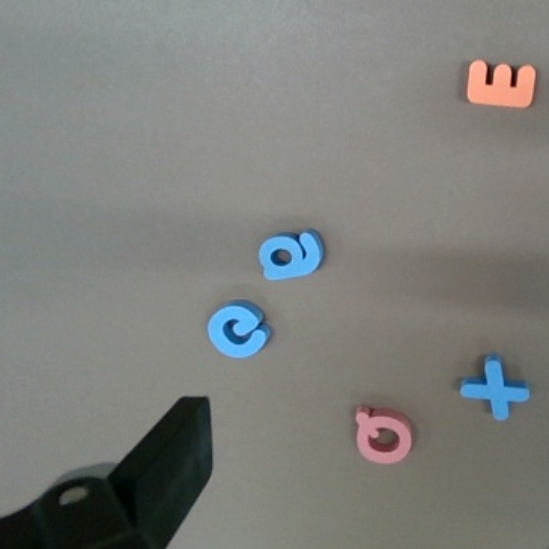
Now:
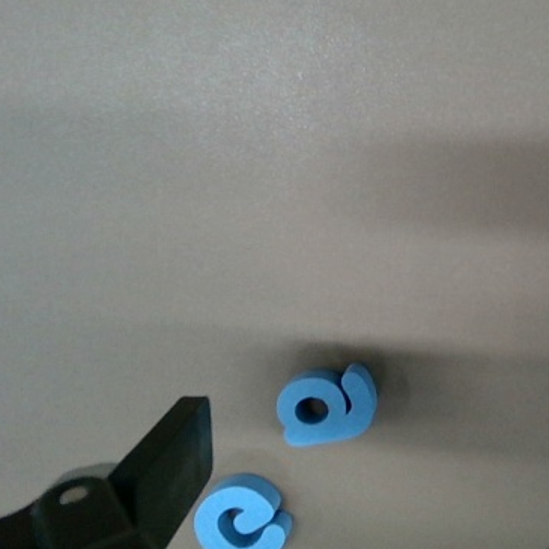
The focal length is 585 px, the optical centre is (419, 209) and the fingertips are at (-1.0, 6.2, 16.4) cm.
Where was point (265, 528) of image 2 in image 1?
[253, 332]
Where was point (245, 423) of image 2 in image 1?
[238, 267]
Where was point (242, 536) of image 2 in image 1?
[238, 337]
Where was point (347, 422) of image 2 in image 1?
[304, 264]
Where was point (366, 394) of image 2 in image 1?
[315, 247]
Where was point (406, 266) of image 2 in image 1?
[340, 167]
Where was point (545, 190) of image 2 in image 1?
[426, 119]
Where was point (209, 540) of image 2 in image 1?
[218, 340]
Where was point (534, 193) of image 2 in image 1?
[420, 121]
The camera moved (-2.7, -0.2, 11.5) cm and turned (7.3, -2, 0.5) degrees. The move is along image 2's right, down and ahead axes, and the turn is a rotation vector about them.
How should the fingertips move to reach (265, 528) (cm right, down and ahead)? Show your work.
Same point in image 1: (253, 332)
Lens distortion: small
Without the rotation = (253, 332) rotated by (-7.3, 2, -0.5) degrees = (271, 412)
Parallax in y = 412 − 528 = -116 px
Pixels from centre = 412 − 209 = 203 px
Depth = (focal length × move down − pixels from centre × move ahead) ÷ parallax = (585 × (-0.2) − 203 × 11.5) ÷ (-116) = (-117 − 2334.5) ÷ (-116) = -2451.5 ÷ (-116) = 21.1 cm
Right of the camera = (x − centre x) × depth ÷ focal length = (265 − 419) × 21.1 ÷ 585 = -5.6 cm
Down from the camera = (y − centre y) × depth ÷ focal length = (528 − 209) × 21.1 ÷ 585 = 11.5 cm
Offset = (right, down, depth) − fingertips = (-5.6, 11.5, 21.1) − (-1.0, 6.2, 16.4) = (-4.6, 5.3, 4.7) cm
Between the fingers? no
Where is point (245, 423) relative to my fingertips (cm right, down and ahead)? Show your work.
Same point in image 1: (238, 267)
Lens distortion: small
Without the rotation = (238, 267) rotated by (-7.3, 2, -0.5) degrees = (257, 344)
Parallax in y = 344 − 423 = -79 px
Pixels from centre = 344 − 209 = 135 px
Depth = (focal length × move down − pixels from centre × move ahead) ÷ parallax = (585 × (-0.2) − 135 × 11.5) ÷ (-79) = (-117 − 1552.5) ÷ (-79) = -1669.5 ÷ (-79) = 21.1 cm
Right of the camera = (x − centre x) × depth ÷ focal length = (245 − 419) × 21.1 ÷ 585 = -6.3 cm
Down from the camera = (y − centre y) × depth ÷ focal length = (423 − 209) × 21.1 ÷ 585 = 7.7 cm
Offset = (right, down, depth) − fingertips = (-6.3, 7.7, 21.1) − (-1.0, 6.2, 16.4) = (-5.3, 1.5, 4.7) cm
Between the fingers? no
